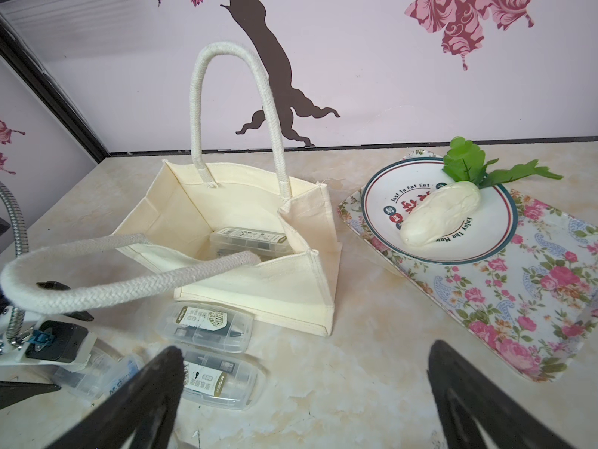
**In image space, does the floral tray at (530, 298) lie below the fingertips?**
No.

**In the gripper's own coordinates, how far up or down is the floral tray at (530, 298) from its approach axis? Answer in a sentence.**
In the gripper's frame, the vertical correction needed to align with the floral tray at (530, 298) is 118 mm down.

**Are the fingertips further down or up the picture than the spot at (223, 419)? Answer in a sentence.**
In the picture, the fingertips appear further up.

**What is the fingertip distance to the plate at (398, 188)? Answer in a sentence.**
The distance separating the plate at (398, 188) from the fingertips is 369 mm.

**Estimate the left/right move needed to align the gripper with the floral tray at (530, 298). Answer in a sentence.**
The off-center distance of the floral tray from the gripper centerline is 254 mm right.

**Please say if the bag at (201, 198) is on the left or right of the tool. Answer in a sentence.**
For alignment with the bag at (201, 198), the direction of travel is left.

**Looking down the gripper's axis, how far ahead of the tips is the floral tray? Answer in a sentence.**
The fingertips would draw even with the floral tray after a forward move of 156 mm.

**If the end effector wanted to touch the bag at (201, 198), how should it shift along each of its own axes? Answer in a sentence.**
Measured from the fingertips in gripper coordinates, the bag at (201, 198) lies 151 mm left, 51 mm down and 266 mm forward.

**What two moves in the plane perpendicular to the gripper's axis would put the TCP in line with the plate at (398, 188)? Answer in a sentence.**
The in-plane displacement from the gripper axis to the plate at (398, 188) amounts to 150 mm right and 59 mm down.

